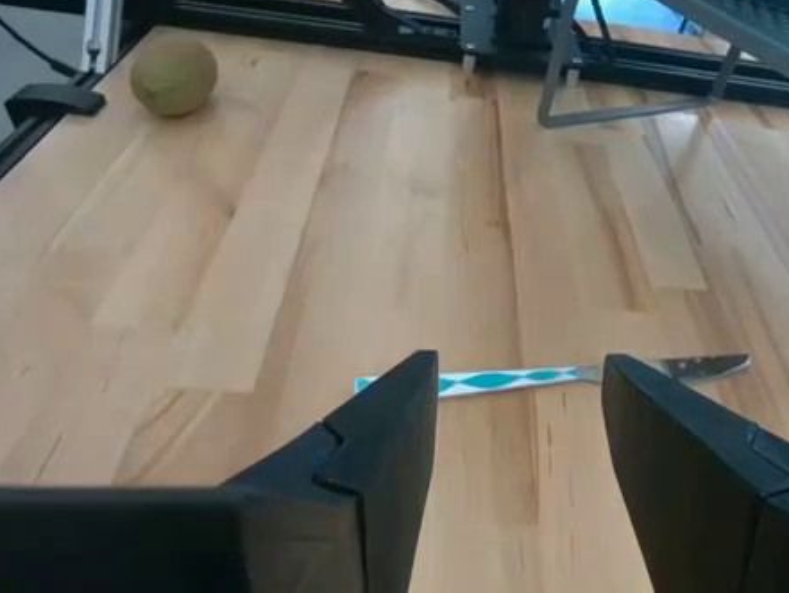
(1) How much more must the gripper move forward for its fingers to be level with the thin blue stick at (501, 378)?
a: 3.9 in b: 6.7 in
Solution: b
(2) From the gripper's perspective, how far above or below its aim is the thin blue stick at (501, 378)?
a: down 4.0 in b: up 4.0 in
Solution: a
